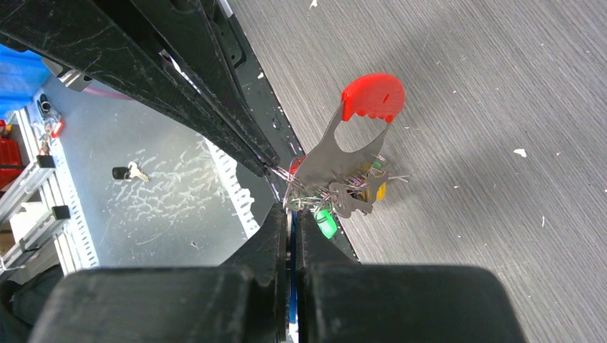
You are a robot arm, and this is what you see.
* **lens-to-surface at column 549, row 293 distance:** 10.8 inches
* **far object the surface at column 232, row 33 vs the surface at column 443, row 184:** The surface at column 232, row 33
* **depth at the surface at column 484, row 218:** 11.6 inches
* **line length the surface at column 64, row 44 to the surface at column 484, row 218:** 13.0 inches
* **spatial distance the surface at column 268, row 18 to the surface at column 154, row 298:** 16.9 inches
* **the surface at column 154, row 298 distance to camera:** 1.3 inches
